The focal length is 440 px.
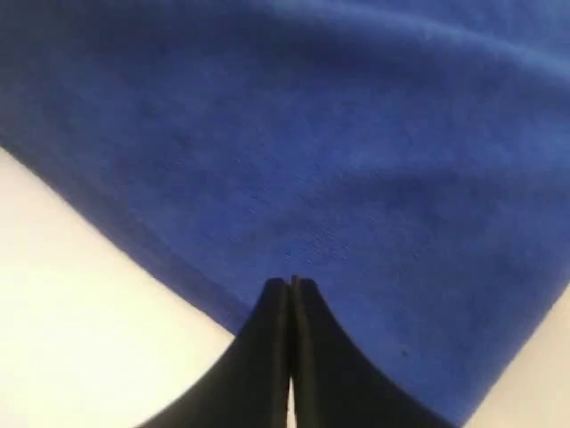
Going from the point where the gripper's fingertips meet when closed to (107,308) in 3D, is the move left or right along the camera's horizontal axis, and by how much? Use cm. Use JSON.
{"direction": "left", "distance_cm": 7.7}

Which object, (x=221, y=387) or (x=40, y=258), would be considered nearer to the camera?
(x=221, y=387)

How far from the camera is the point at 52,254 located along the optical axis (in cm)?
18.4

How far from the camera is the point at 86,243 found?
18.7 centimetres

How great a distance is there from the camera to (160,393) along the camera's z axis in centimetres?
19.4

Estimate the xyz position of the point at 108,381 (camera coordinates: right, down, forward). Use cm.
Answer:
(-7.5, 8.0, 18.9)

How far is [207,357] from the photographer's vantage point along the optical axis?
0.196m

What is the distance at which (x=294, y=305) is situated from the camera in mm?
99

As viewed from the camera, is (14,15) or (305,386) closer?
(305,386)

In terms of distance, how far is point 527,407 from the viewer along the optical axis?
233 millimetres

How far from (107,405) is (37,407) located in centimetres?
2.7

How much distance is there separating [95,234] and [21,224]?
28mm

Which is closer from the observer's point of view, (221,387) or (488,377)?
(221,387)

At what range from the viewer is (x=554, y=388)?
23.7cm

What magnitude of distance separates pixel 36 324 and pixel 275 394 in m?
0.155

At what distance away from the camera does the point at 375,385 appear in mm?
70

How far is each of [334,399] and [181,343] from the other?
145 mm

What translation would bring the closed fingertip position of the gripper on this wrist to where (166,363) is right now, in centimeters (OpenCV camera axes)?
(-5.3, 4.3, 7.5)

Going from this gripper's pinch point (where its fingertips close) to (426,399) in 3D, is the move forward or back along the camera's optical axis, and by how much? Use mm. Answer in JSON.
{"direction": "forward", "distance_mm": 79}

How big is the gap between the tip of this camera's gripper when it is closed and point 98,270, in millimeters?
106

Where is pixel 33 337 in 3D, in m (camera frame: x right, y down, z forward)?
(-0.103, 0.059, 0.183)

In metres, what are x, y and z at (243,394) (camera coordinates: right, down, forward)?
(-0.006, 0.030, 0.067)

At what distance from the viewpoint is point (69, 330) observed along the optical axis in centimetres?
18.6

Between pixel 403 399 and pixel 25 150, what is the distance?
17.5cm

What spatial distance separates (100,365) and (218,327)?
51mm
